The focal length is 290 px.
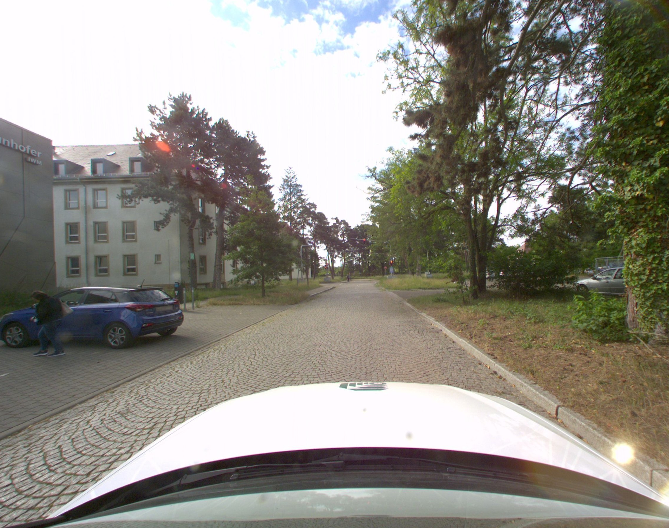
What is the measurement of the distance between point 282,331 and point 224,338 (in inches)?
63.9

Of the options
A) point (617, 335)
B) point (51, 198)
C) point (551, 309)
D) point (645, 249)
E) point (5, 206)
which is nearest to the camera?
point (645, 249)

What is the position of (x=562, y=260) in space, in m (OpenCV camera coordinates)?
(9.69, -0.15, 11.37)

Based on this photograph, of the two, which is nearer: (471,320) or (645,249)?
(645,249)

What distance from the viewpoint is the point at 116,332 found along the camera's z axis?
23.8 feet

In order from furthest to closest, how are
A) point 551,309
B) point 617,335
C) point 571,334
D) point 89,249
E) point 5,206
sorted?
point 89,249 → point 5,206 → point 551,309 → point 571,334 → point 617,335

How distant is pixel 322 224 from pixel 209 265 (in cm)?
3736

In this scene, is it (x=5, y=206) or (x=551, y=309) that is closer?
(x=551, y=309)

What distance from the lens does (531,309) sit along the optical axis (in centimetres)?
702

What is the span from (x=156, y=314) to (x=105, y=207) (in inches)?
1243

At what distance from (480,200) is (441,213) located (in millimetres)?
5911

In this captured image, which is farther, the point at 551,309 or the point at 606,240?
the point at 551,309

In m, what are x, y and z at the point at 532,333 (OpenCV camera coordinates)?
(3.79, 1.31, 5.13)

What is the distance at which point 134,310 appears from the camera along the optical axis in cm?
736

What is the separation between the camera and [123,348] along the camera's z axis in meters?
7.30

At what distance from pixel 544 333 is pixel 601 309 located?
37.4 inches

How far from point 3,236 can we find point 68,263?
1876cm

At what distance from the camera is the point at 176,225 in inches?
1228

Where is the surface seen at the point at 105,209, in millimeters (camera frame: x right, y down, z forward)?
(-23404, -5479, 31987)

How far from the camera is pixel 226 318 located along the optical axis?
11914 mm

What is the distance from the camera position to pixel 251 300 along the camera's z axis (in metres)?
17.3

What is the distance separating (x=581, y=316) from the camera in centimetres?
443

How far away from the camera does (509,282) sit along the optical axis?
12087 mm
